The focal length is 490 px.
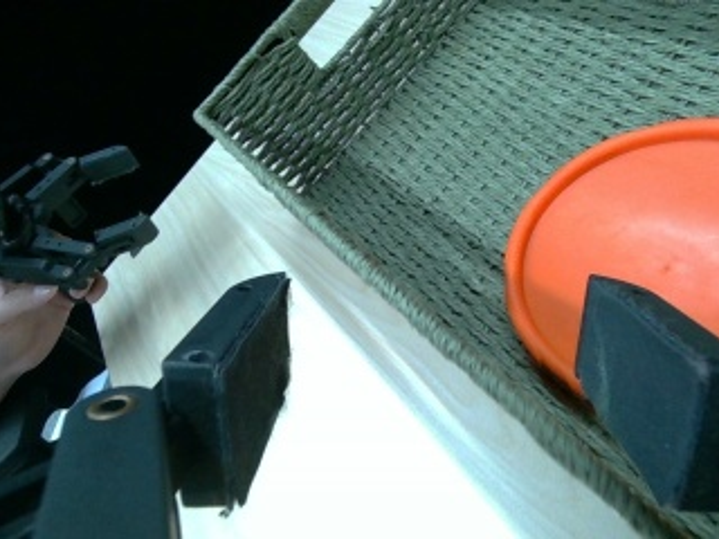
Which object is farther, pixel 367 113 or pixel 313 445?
pixel 367 113

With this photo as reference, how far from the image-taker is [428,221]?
33.1 centimetres

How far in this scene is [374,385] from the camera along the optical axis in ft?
0.991

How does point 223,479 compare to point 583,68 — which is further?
point 583,68

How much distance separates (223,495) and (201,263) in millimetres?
440

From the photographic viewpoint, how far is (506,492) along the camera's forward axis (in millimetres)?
229

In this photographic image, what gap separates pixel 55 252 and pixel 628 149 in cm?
40.2

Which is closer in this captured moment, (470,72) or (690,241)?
(690,241)

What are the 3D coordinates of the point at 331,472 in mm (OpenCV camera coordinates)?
(-16, 121, 292)

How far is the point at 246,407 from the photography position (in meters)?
0.077

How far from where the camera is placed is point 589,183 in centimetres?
25.2

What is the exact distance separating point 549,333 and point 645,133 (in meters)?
0.116

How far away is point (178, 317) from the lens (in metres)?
0.468

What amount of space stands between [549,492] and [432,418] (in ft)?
0.235

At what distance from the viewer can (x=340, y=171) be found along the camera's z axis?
410 mm

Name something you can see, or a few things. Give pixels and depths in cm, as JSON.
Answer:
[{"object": "table", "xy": [360, 448], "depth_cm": 28.8}, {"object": "orange plate", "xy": [686, 241], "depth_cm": 21.5}]

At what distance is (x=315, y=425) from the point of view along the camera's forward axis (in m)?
0.316

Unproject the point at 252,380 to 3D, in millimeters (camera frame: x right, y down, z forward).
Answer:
(-17, 18, 80)
